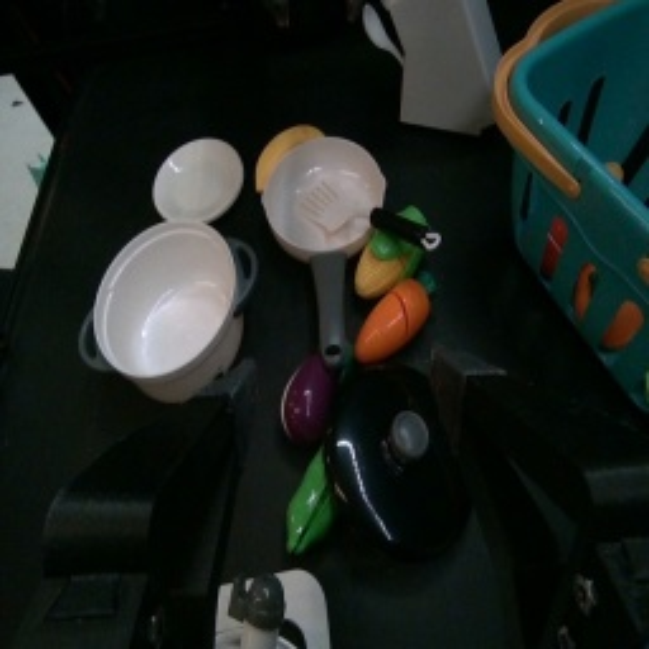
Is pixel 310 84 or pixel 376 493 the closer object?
pixel 376 493

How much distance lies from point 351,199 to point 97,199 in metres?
0.281

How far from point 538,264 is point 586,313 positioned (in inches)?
2.09

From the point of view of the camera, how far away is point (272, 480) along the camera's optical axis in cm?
30.1

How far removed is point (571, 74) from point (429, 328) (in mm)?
189

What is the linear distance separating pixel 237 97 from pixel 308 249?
0.238 metres

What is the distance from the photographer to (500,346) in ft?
1.085

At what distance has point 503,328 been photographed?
33.8 centimetres

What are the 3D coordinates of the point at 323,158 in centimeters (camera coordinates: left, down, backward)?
(0.3, -12.7, -41.0)

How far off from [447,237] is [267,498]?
0.797 feet

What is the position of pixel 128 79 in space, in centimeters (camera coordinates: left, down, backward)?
(26.9, -24.7, -53.4)

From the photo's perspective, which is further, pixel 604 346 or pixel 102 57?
pixel 102 57

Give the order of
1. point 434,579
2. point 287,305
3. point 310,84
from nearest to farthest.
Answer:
point 434,579, point 287,305, point 310,84

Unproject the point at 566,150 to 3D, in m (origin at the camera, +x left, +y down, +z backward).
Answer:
(-0.147, -0.079, -0.241)

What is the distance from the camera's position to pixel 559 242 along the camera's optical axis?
1.005 ft

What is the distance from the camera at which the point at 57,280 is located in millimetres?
392

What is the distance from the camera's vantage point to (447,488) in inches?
10.70

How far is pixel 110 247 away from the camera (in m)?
0.406

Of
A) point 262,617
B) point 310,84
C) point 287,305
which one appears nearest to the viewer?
point 262,617

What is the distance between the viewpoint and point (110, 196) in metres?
0.438

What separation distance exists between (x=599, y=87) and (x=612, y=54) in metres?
0.020

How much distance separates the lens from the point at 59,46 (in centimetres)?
53.4

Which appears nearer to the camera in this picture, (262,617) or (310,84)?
(262,617)
